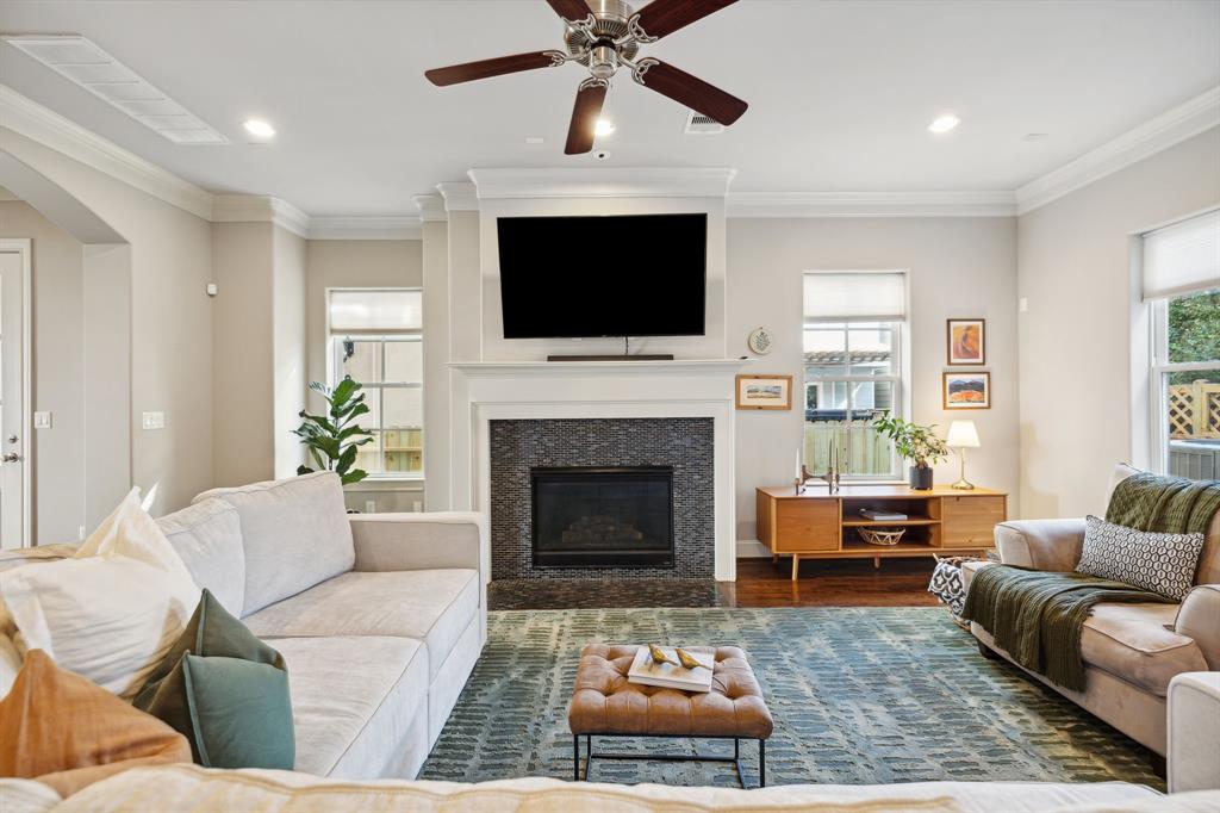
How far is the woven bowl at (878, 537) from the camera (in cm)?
452.3
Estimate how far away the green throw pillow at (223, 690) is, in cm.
118.6
